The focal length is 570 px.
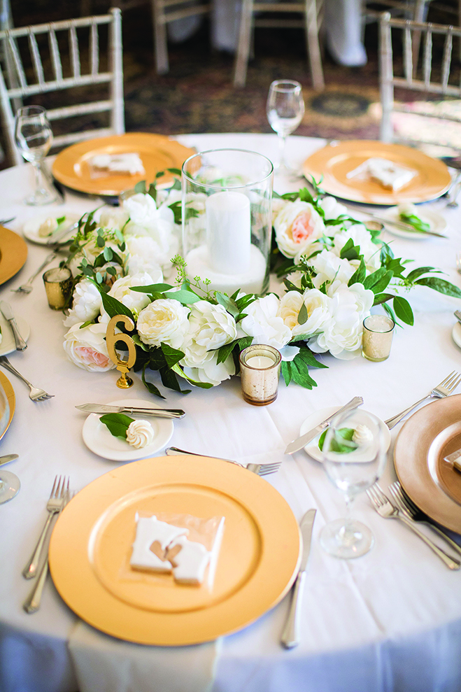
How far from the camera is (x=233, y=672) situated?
630 mm

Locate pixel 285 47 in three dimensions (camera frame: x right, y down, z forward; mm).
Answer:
(496, -2711, 5156)

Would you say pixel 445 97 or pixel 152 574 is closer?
pixel 152 574

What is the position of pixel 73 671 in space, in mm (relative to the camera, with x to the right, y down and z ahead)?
(-189, 393, 685)

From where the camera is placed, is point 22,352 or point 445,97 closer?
point 22,352

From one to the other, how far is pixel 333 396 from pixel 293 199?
0.57 m

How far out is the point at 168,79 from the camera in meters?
4.66

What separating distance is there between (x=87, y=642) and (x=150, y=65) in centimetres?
510

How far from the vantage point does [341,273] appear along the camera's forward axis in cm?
108

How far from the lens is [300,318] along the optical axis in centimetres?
99

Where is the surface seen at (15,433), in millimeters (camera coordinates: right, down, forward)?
(-356, 144, 937)

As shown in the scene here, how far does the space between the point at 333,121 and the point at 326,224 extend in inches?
120

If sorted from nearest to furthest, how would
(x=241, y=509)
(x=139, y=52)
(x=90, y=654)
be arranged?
(x=90, y=654) < (x=241, y=509) < (x=139, y=52)

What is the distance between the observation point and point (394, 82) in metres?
2.04

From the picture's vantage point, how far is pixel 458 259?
1.33 m

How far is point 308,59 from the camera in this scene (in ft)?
16.1

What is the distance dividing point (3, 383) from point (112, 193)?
71 centimetres

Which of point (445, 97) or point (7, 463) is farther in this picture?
point (445, 97)

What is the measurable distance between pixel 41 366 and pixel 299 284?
522mm

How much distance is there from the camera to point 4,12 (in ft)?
11.6

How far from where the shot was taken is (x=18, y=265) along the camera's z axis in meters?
1.32

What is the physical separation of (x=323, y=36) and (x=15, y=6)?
140 inches

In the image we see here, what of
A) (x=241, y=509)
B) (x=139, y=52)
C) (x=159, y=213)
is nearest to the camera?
(x=241, y=509)
